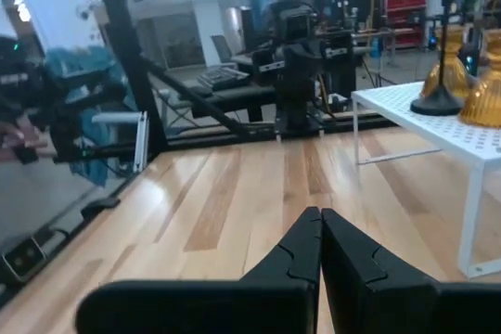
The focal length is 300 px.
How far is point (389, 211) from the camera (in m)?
0.43
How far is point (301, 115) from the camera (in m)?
0.75
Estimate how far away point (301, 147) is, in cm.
69.4
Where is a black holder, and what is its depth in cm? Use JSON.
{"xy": [438, 105], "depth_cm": 36.5}
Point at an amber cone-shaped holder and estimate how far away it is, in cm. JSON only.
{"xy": [496, 108], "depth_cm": 30.4}
